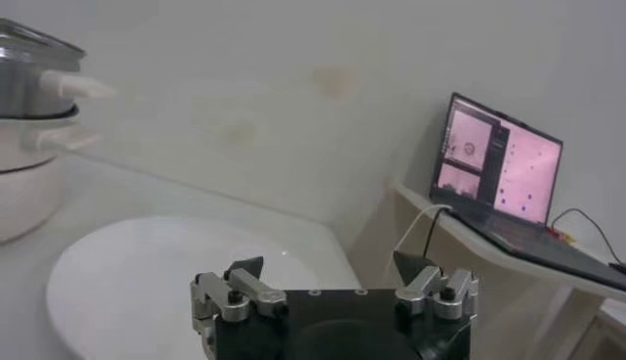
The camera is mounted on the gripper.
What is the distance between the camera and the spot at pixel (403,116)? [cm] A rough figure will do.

About 78 centimetres.

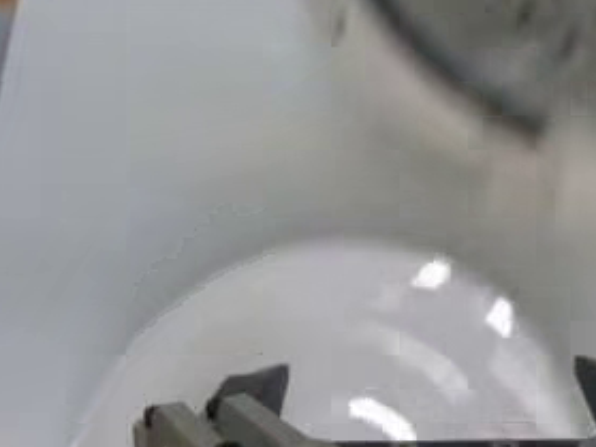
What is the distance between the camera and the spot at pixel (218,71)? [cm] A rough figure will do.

About 44 centimetres.

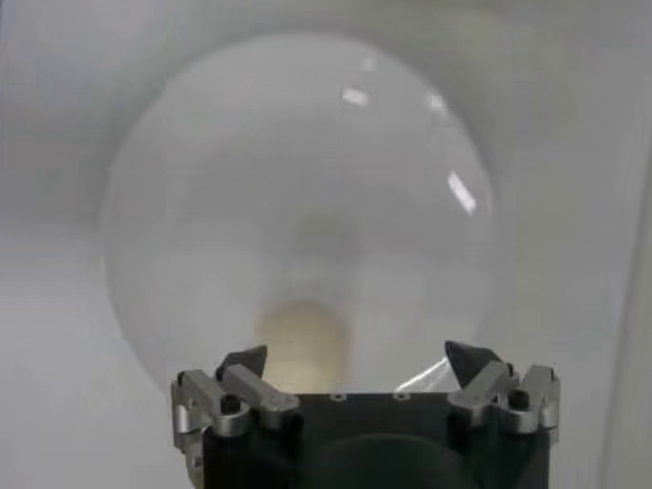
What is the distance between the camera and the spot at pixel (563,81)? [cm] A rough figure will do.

About 41 centimetres.

